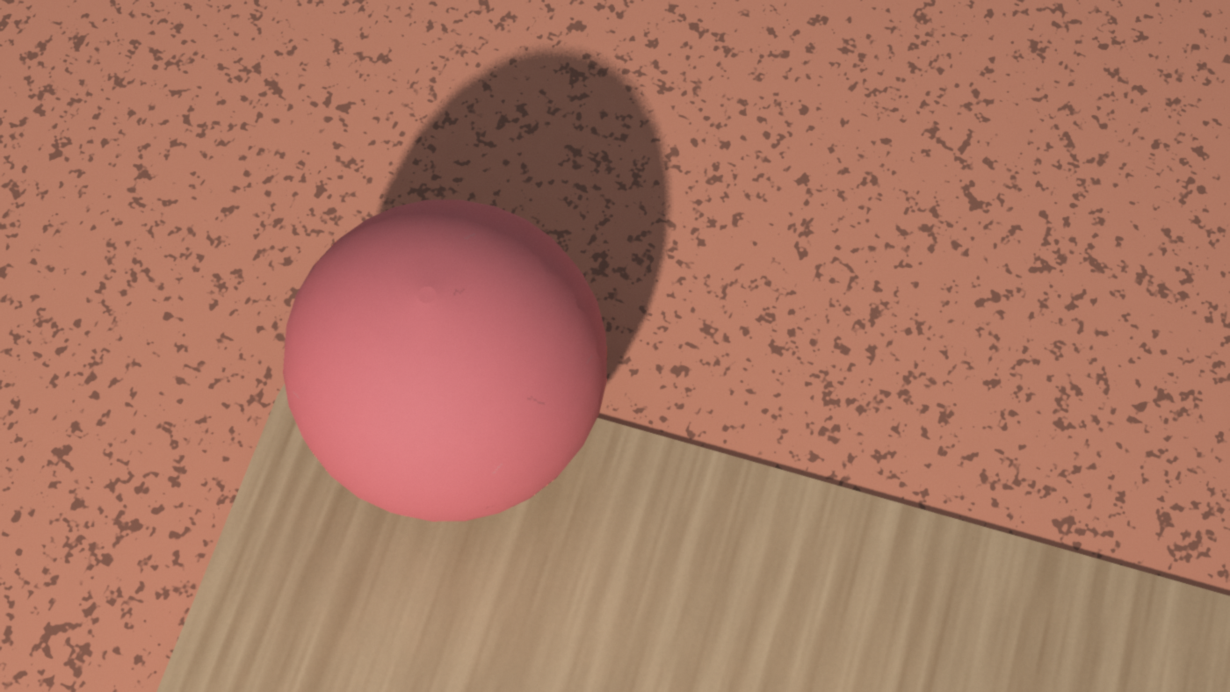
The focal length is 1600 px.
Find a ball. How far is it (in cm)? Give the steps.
Position in the image: (444, 360)
Edge pixels: (284, 360), (606, 360)
Span in pixels = 606 - 284 = 322 px
True span: about 5.4 cm
Distance from the camera = focal length * true span / span in pixels = 1600 * 5.4 / 322 = 26.8 cm
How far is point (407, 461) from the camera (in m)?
0.259
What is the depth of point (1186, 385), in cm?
31.0
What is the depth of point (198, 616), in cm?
29.5
